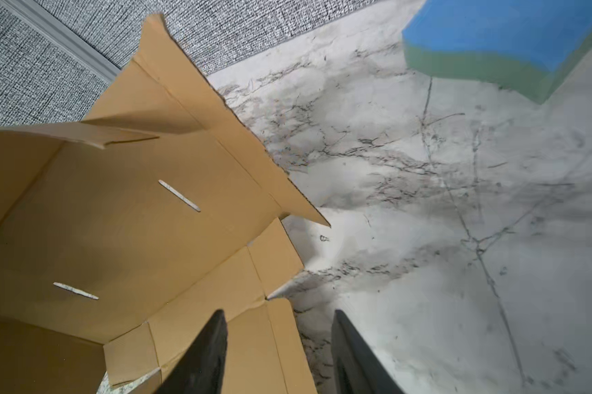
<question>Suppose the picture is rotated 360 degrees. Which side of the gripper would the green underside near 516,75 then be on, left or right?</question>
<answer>Right.</answer>
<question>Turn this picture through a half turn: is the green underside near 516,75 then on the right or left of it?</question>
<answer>Left.</answer>
